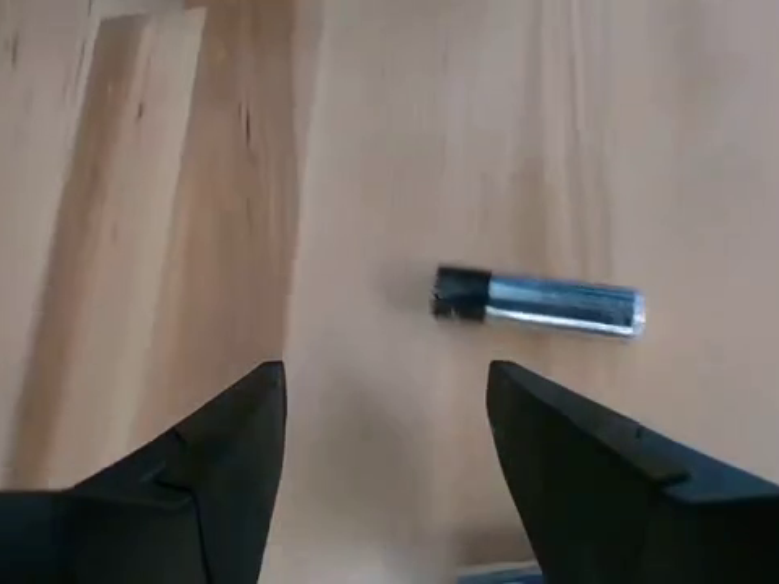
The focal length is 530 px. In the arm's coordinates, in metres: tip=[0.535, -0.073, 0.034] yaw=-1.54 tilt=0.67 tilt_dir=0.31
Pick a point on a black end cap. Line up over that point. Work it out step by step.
Black end cap: at (461, 294)
Spot straight below the gripper: (409, 394)
Error right in the image ≈ 0.015 m
Error up in the image ≈ 0.024 m
Image right, in the arm's axes = (cos(yaw), sin(yaw)) = (cos(-1.54), sin(-1.54)) = (0.031, -1.000)
Image up, in the arm's axes = (-sin(yaw), cos(yaw)) = (1.000, 0.031)
Move = error right * image right + error up * image up = 0.015 * (0.031, -1.000) + 0.024 * (1.000, 0.031) = (0.024, -0.014) m
New position = tip + move = (0.535, -0.073) + (0.024, -0.014) = (0.559, -0.087) m
Distance to move = sqrt(0.024^2 + (-0.014)^2) = 0.028 m
Already lined up (within 0.02 m)? 0.028 >= 0.02, so no
